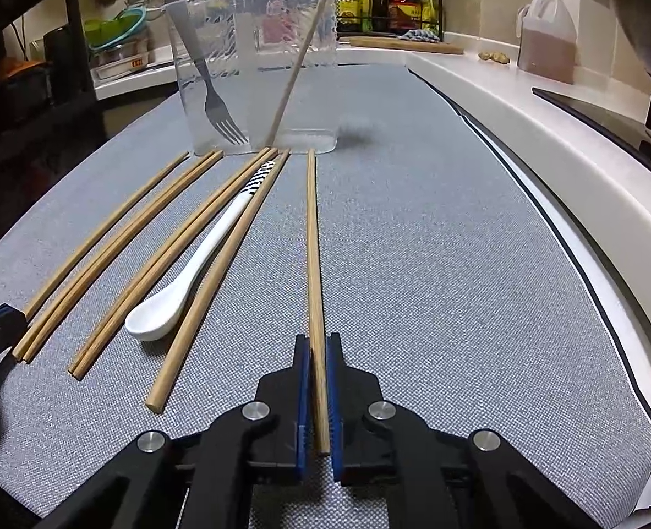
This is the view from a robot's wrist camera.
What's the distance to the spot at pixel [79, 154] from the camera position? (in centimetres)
Somewhere near 74.8 centimeters.

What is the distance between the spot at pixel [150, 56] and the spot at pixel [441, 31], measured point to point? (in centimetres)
Around 114.1 centimeters.

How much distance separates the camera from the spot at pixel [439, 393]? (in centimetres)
About 11.4 centimeters from the camera.

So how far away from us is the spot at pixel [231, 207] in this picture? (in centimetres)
The camera is 20.9 centimeters from the spot at pixel [231, 207].

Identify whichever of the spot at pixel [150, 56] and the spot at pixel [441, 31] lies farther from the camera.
My answer is the spot at pixel [150, 56].

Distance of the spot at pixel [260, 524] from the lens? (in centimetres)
Maybe 7.9 centimeters.

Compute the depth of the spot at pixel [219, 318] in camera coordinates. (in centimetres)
14.5 centimeters from the camera.

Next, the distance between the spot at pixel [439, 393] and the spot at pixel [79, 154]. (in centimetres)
About 105.1 centimeters, straight-line.

